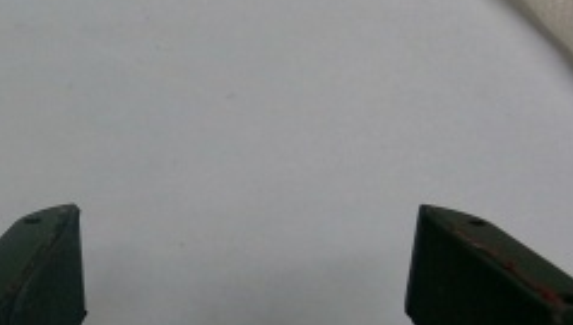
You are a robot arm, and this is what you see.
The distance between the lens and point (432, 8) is two hundred forty-four millimetres.
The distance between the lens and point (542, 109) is two hundred eight millimetres.
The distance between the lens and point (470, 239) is ninety millimetres.
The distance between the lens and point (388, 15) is two hundred thirty-two millimetres.
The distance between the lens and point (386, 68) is two hundred seven millimetres.
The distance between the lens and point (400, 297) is one hundred thirty-nine millimetres.
